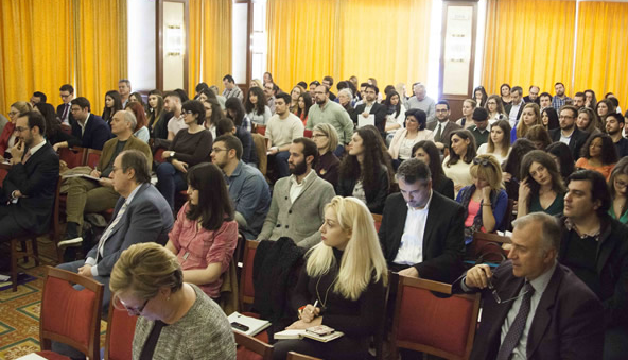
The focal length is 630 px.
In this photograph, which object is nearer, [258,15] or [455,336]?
[455,336]

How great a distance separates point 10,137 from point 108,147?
64.6 inches

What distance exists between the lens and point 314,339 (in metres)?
2.93

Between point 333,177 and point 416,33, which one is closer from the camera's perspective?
point 333,177

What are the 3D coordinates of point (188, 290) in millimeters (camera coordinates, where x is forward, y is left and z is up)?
(2281, 454, -398)

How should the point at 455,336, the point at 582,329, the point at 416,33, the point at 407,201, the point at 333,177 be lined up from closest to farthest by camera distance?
the point at 582,329 < the point at 455,336 < the point at 407,201 < the point at 333,177 < the point at 416,33

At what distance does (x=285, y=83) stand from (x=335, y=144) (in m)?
9.98

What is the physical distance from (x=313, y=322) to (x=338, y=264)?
0.30 meters

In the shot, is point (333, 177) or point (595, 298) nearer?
point (595, 298)

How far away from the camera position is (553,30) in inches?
560

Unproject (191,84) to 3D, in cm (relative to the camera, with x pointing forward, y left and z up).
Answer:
(1364, 265, 207)

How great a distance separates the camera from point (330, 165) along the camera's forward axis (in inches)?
219

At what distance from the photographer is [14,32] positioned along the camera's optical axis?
1071 cm

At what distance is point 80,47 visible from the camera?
38.0ft

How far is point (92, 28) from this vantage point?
38.4ft

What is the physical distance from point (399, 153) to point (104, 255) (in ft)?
12.5

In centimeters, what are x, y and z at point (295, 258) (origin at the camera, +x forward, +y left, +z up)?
(343, 10, -43)

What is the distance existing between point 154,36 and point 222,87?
241 centimetres

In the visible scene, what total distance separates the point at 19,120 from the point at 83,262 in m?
1.63

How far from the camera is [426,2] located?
47.3ft

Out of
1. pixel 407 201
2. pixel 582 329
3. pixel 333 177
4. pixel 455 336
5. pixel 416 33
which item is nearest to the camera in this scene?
pixel 582 329

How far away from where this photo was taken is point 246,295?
11.9ft

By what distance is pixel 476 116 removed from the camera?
7.42 m
